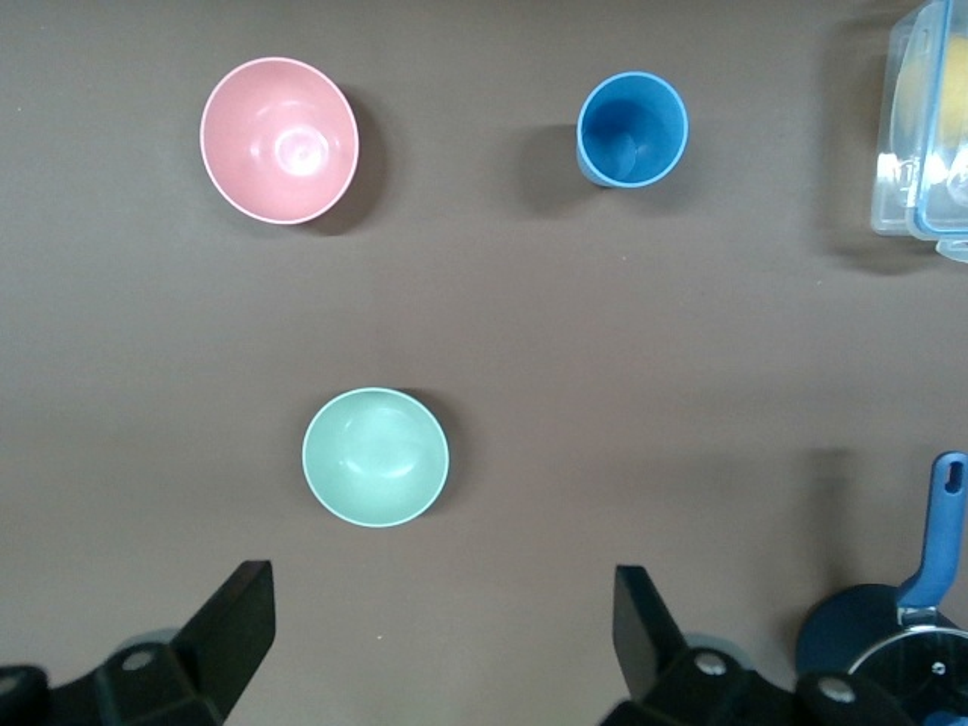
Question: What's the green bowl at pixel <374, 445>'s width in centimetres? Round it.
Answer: ~14 cm

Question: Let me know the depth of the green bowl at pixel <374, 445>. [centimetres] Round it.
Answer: ~59 cm

